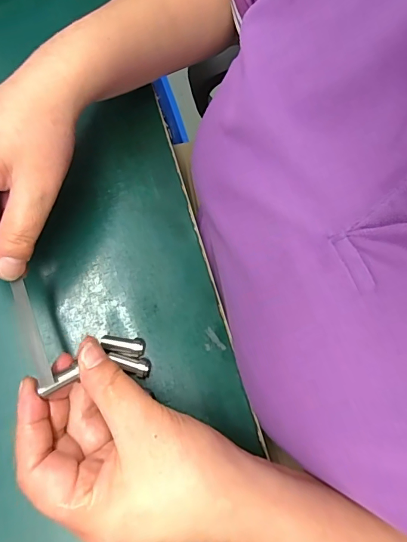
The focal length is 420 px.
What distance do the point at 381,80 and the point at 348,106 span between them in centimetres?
1.7

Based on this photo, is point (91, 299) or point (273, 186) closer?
point (273, 186)

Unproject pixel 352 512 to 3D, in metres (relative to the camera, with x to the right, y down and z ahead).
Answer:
(0.070, 0.113, 0.233)

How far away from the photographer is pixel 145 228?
0.30 meters

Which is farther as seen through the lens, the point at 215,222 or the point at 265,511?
the point at 215,222

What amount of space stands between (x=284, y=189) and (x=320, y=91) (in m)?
0.05

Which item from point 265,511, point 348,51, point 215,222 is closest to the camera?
point 348,51

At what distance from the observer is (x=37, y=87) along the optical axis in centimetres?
20.9

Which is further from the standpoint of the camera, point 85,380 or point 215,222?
point 215,222

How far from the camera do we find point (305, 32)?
0.21 m

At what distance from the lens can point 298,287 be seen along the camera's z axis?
0.744 ft

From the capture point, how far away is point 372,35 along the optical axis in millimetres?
183

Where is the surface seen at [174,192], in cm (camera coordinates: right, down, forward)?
(-2.2, -5.9, 30.9)

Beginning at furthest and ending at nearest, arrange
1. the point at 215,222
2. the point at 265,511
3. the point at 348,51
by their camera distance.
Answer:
the point at 215,222 > the point at 265,511 > the point at 348,51

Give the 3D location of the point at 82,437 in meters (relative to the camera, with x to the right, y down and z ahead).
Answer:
(-0.065, 0.086, 0.236)

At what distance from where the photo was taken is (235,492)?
209 millimetres

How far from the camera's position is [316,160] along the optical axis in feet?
0.69

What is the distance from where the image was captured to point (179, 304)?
0.943 ft

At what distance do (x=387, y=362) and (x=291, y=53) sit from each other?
0.507 ft

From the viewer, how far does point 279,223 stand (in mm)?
228

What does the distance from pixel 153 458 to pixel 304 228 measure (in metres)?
0.13

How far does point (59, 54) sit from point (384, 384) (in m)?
0.23
